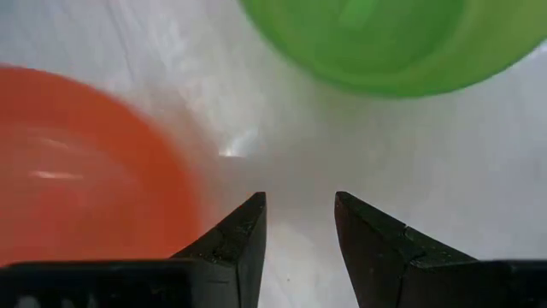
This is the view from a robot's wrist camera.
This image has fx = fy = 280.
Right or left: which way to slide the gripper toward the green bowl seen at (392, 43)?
I'm going with right.

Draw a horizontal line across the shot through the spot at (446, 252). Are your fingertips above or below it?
In the shot, the fingertips are above the spot at (446, 252).

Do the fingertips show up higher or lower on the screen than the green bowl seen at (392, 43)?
The fingertips are lower in the image.

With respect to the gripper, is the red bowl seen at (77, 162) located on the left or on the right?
Pretty sure it's left.

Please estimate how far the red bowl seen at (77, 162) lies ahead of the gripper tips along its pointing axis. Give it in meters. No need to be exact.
0.03 meters more.

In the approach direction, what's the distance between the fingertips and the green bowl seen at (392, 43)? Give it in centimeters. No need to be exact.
4 centimeters in the pointing direction.

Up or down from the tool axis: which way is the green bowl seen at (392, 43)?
Shift up.

